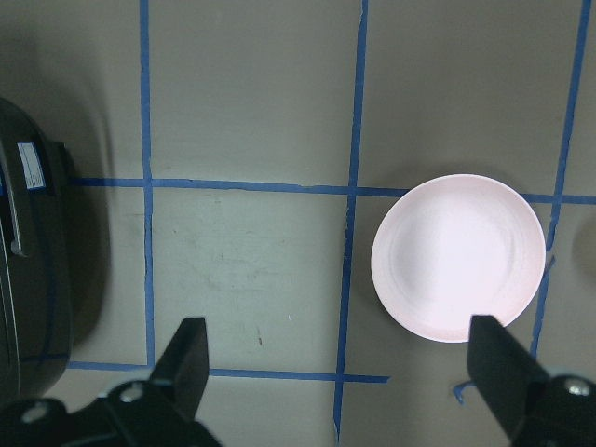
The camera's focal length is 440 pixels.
<question>What's the camera depth reading for the plate at (458, 258)?
(A) 32.7 cm
(B) 20.8 cm
(C) 51.3 cm
(D) 13.2 cm</question>
<answer>(C) 51.3 cm</answer>
<question>If I'm looking through this camera, how far away is point (347, 59)?
(A) 25.4 cm
(B) 47.8 cm</question>
<answer>(B) 47.8 cm</answer>
<question>please estimate depth for point (135, 318)
(A) 53.3 cm
(B) 28.2 cm</question>
<answer>(A) 53.3 cm</answer>
<question>In three-dimensional space, how far apart are the plate at (458, 258) and point (321, 48)?
(A) 16.0 cm
(B) 28.6 cm</question>
<answer>(B) 28.6 cm</answer>
<question>Camera distance of point (409, 319)?
(A) 51.1 cm
(B) 25.5 cm
(C) 12.7 cm
(D) 6.4 cm</question>
<answer>(A) 51.1 cm</answer>
<question>How far away from the viewer does point (61, 50) sit?
(A) 82.6 cm
(B) 27.5 cm
(C) 143.0 cm
(D) 47.7 cm</question>
<answer>(D) 47.7 cm</answer>
